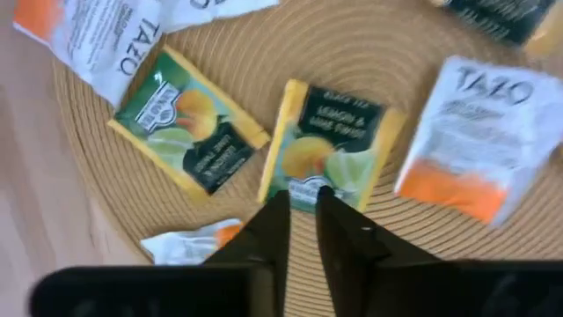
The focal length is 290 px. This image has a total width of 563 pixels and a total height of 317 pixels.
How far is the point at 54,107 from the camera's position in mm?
184

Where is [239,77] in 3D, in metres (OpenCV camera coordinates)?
(-0.023, -0.045, 0.161)

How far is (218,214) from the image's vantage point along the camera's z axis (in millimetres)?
194

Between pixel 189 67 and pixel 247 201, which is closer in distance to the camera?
pixel 189 67

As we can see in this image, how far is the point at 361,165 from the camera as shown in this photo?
16.6 centimetres

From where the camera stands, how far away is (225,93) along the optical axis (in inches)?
6.54

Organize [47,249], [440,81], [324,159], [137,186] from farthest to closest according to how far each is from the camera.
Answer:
[47,249] → [137,186] → [324,159] → [440,81]

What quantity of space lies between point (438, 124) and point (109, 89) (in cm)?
18.7

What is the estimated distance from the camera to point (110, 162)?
191mm

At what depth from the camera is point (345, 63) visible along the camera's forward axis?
151 millimetres

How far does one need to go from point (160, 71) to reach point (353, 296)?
155 millimetres

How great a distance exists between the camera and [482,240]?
0.578ft

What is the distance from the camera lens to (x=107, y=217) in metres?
0.208

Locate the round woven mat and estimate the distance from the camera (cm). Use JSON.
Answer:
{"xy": [369, 53], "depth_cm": 14.8}

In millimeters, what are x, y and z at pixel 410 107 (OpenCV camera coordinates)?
(71, -27, 156)

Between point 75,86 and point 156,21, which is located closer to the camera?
point 156,21

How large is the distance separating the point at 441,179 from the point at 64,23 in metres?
0.229

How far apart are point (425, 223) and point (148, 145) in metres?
0.181
